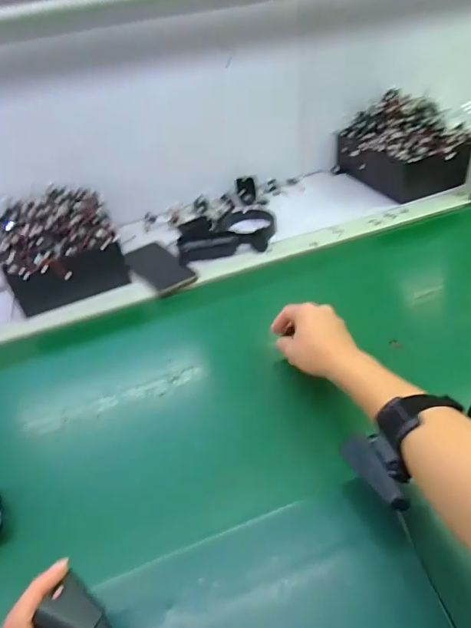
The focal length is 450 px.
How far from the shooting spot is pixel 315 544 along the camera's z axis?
0.412m

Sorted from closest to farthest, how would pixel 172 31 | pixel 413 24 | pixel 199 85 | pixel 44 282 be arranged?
pixel 44 282, pixel 413 24, pixel 172 31, pixel 199 85

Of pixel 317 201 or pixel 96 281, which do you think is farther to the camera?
pixel 317 201

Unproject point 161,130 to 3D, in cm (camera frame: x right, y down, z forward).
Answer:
(-18.2, -44.9, 109.6)

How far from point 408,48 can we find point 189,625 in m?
0.979

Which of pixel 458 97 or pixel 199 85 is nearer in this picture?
pixel 458 97

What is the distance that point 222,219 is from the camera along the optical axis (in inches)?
33.65

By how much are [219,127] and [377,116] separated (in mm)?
362

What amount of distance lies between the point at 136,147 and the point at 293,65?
420 mm

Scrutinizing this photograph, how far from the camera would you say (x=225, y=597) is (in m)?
0.388

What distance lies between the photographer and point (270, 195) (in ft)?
3.122

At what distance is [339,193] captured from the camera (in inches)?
36.90

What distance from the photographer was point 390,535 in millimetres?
396

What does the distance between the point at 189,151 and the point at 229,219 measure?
38.2 cm

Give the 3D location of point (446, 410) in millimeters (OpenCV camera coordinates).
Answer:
(170, 78, 360)

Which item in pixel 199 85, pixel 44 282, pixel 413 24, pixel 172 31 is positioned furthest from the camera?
pixel 199 85

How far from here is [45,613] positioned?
0.307 metres

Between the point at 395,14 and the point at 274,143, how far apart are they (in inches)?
12.97

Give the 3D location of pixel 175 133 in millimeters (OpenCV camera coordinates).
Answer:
(-148, -445, 1100)

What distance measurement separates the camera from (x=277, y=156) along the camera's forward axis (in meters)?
1.026

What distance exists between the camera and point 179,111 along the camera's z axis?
3.482ft

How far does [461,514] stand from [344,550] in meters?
0.128

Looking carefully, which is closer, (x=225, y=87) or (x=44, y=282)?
(x=44, y=282)
